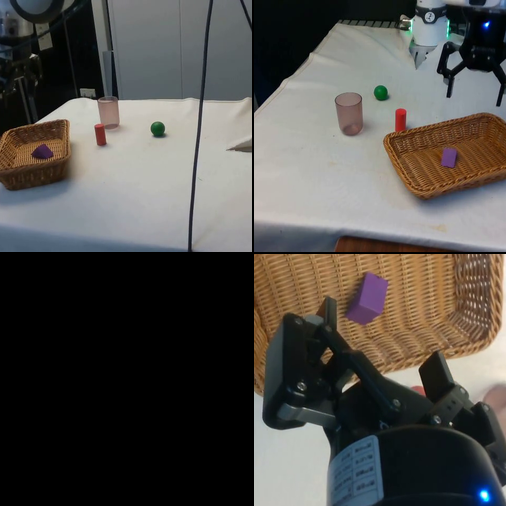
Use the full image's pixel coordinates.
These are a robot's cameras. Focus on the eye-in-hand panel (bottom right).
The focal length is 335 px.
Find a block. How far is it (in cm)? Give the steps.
Position in the image: (368, 297)
Opposite edges: (358, 323), (380, 277)
Span in the image = √((380 - 358)² + (323 - 277)²) = 51 px
Actual span ≈ 6.0 cm
Depth = focal length · actual span / span in the image = 335 · 6.0 / 51 = 39.4 cm
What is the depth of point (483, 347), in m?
0.41
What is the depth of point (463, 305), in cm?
42.7
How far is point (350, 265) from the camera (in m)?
0.39
